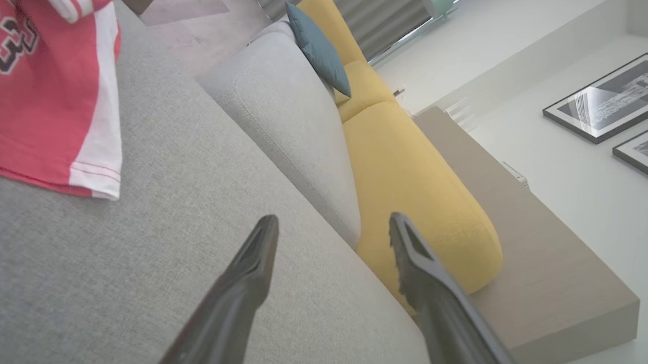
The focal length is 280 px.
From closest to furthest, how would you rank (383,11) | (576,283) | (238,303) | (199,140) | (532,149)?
(238,303), (199,140), (576,283), (532,149), (383,11)

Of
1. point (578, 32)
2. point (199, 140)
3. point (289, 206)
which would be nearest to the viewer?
point (199, 140)

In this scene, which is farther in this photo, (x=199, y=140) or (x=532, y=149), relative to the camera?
(x=532, y=149)

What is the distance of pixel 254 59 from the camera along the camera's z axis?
0.813 m

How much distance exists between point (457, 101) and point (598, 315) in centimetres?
154.9

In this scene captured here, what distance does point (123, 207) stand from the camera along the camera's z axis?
197mm

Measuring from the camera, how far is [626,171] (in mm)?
1127

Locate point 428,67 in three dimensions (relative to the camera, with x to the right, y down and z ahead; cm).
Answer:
(90.2, -99.4, 245.1)

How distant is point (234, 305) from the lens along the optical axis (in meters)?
0.068

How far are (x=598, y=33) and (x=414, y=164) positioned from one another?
1.823m

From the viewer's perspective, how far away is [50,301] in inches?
5.42

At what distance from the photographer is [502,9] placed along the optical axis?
2425 mm

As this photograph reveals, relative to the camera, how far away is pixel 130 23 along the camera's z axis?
33.8 centimetres

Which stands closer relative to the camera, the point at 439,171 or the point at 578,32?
the point at 439,171

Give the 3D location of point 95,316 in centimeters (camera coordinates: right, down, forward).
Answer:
(-12.7, 7.5, 15.0)

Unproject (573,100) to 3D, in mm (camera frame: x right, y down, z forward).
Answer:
(1423, -471, 1541)

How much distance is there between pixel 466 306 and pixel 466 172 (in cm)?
137.4

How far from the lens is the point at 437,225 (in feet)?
2.533

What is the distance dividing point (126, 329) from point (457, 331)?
0.184 m

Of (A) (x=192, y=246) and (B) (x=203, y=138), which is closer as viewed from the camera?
(A) (x=192, y=246)

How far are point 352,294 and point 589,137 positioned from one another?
63.33 inches

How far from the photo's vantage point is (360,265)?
0.554 meters

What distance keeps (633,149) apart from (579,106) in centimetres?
43.9
